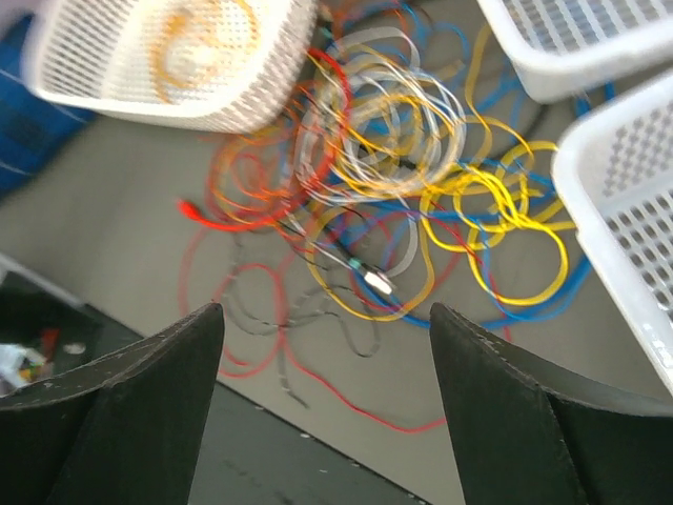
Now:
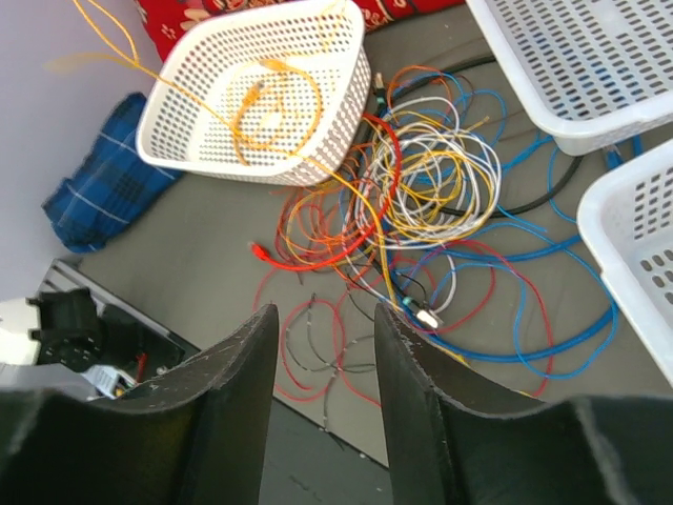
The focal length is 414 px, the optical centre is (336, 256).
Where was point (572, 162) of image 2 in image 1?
[538, 111]
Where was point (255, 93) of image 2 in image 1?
[182, 22]
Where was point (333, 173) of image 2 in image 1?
[274, 118]
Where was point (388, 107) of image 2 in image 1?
[336, 43]
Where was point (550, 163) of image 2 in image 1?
[513, 112]
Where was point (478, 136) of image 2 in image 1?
[438, 79]
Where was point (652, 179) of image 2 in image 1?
[633, 124]
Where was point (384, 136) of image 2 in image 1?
[332, 76]
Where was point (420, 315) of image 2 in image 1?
[368, 278]
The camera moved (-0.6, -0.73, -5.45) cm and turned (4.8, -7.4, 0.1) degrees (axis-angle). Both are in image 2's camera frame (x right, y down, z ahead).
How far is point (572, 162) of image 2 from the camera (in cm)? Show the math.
Same point in image 1: (538, 111)
Lens distortion: small
With the camera's turn undone = (538, 111) rotated by (-4.8, 7.4, -0.1) degrees = (602, 139)
Shift in x = 602 - 572 = 30 px
Pixels from centre = 602 - 336 = 266 px
Depth = (focal length * move right - pixels from centre * move ahead) / shift = (414 * (-0.6) - 266 * (-5.45)) / 30 = (-248.4 - (-1449.7)) / 30 = 1201.3 / 30 = 40.0 cm
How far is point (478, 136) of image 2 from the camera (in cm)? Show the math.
Same point in image 1: (438, 79)
Lens distortion: small
With the camera's turn undone = (438, 79) rotated by (-4.8, 7.4, -0.1) degrees = (492, 112)
Shift in y = 112 - 136 = -24 px
Pixels from centre = 112 - 256 = -144 px
Depth = (focal length * move down - pixels from centre * move ahead) / shift = (414 * (-0.73) - (-144) * (-5.45)) / (-24) = (-302.22 - 784.8) / (-24) = -1087.02 / (-24) = 45.3 cm
